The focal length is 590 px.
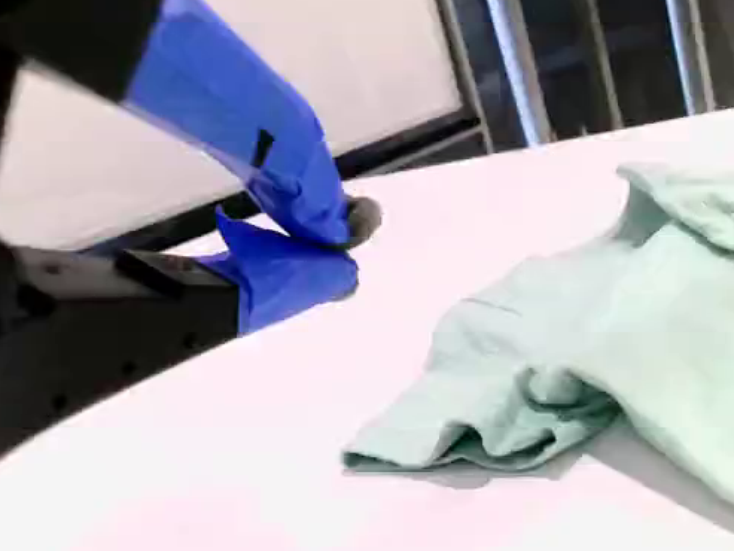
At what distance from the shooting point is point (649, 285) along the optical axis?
0.15m

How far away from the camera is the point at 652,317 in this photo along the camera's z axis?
0.14 m

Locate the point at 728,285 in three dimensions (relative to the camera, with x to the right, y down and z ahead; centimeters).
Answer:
(8.6, 0.2, 13.7)

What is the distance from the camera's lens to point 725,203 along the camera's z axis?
0.16 m

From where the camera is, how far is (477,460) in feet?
0.41

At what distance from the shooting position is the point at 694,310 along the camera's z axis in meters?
0.13

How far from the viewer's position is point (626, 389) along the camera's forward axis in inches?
4.51

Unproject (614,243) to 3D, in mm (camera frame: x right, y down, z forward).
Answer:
(79, -10, 186)

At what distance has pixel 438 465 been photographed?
133 millimetres

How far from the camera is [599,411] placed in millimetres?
124

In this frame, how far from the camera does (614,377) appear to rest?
0.12 meters

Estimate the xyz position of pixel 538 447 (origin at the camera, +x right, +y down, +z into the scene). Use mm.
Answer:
(37, 37, 124)
